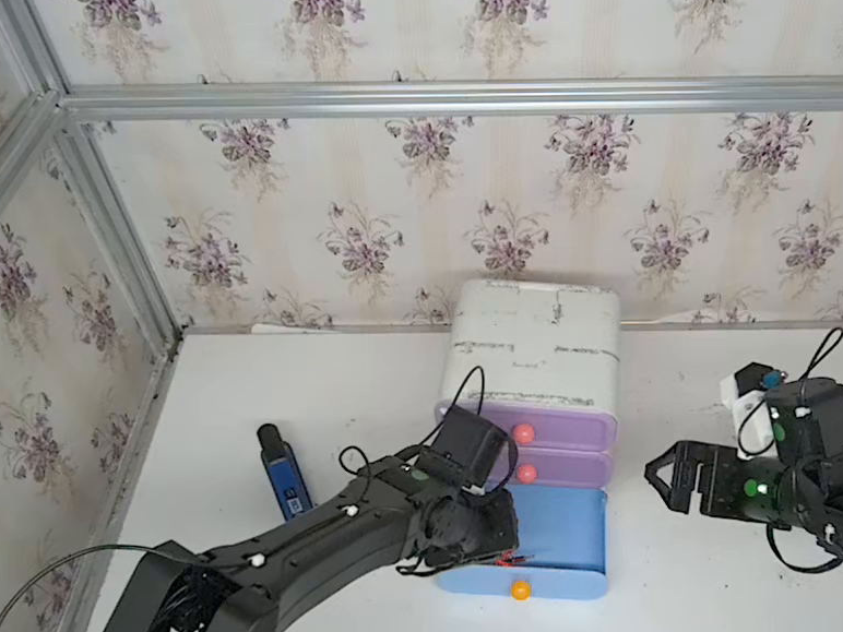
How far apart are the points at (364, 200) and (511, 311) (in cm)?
31.8
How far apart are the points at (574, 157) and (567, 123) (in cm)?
5.1
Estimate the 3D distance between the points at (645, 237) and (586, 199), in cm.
11.0
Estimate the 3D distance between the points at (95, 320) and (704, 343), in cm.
88.4
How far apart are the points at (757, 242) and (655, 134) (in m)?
0.241
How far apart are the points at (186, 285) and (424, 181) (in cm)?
41.0
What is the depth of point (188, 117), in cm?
100.6
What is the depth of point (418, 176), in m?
1.078
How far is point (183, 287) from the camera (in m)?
1.200
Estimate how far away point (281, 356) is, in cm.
124.6
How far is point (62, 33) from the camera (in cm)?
91.1
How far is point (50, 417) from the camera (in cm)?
98.1
